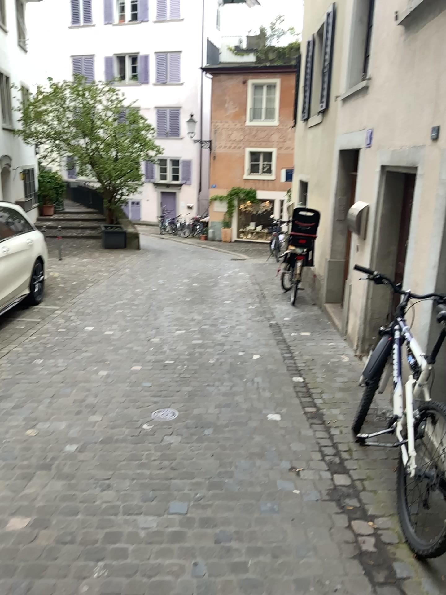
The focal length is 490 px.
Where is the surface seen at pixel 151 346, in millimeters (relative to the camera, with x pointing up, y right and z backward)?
(-558, -717, -4977)

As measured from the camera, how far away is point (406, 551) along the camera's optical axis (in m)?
2.15

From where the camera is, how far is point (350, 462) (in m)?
2.86

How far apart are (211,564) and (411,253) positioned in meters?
2.92

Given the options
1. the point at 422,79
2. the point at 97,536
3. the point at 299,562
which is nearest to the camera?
the point at 299,562

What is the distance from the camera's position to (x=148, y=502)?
2475 millimetres

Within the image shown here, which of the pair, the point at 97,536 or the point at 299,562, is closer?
the point at 299,562

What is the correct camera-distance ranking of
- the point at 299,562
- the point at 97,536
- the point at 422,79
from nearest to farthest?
the point at 299,562 → the point at 97,536 → the point at 422,79

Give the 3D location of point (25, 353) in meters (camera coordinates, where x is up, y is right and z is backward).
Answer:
(-0.59, -1.86, -4.67)

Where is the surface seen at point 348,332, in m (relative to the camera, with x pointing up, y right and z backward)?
(-0.42, 1.27, -4.96)

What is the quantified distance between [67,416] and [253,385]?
1444 millimetres

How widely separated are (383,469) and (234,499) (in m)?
0.89

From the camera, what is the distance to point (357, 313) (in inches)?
189

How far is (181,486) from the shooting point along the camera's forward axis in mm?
2619

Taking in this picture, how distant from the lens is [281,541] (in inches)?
86.6

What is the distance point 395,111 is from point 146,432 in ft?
9.53

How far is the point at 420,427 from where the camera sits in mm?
2482

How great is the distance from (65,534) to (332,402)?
7.00ft

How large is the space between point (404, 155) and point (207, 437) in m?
2.44

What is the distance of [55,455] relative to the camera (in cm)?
291

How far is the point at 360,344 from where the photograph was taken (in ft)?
15.6
